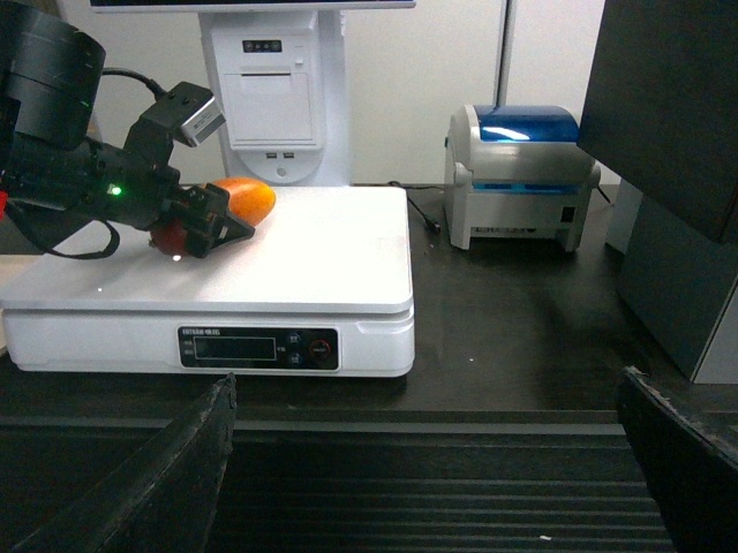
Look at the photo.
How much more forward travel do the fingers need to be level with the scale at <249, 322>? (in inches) Around 9.1 inches to go.
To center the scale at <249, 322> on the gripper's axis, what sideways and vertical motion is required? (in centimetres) It's 11.5 centimetres to the left and 14.2 centimetres down in the gripper's frame.
